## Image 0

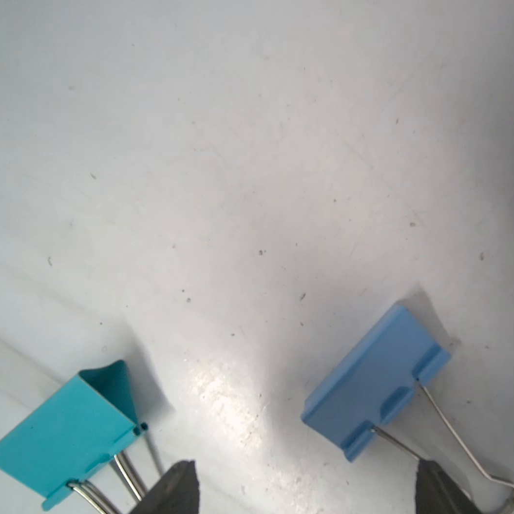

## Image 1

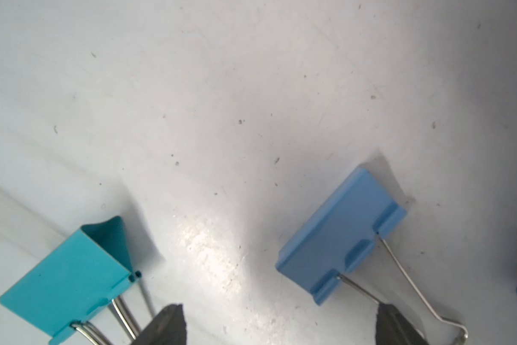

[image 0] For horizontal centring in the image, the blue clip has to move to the right.
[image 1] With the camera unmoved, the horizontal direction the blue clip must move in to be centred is right.
